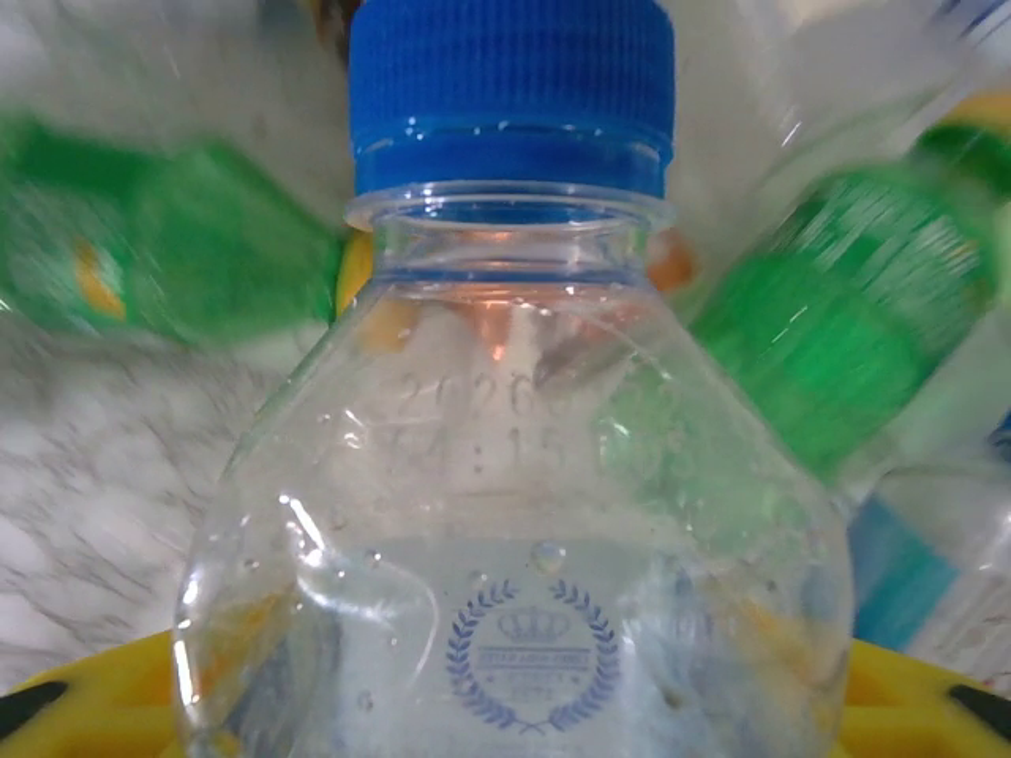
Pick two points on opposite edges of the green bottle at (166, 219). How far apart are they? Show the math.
Physical span: about 4.4 cm
Edges: (154, 331), (174, 154)
Span in pixels = sqrt((174 - 154)^2 + (331 - 154)^2) = 178 px
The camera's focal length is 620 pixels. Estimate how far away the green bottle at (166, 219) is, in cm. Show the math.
Depth = focal length * physical span / span in pixels = 620 * 4.4 / 178 = 15.3 cm
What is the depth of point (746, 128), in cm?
21.9
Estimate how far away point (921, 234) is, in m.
0.15
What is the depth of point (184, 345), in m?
0.20
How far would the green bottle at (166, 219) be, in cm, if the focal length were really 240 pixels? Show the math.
Depth = focal length * physical span / span in pixels = 240 * 4.4 / 178 = 5.9 cm
